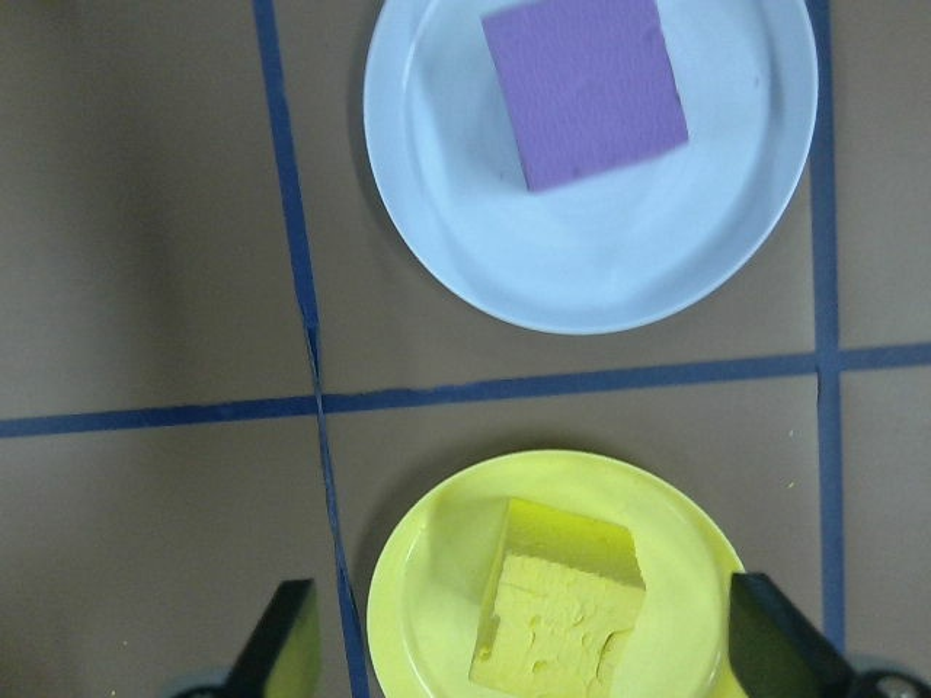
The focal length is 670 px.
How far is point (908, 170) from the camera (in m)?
0.290
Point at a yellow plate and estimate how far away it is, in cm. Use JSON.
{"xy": [422, 580], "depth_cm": 33.7}
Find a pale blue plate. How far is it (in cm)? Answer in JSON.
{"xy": [438, 234], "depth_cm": 30.8}
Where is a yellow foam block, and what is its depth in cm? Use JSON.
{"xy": [559, 617], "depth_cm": 27.4}
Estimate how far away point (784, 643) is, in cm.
11.8
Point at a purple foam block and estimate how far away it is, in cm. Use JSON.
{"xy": [586, 92], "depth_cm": 23.5}
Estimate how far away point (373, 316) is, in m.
0.332
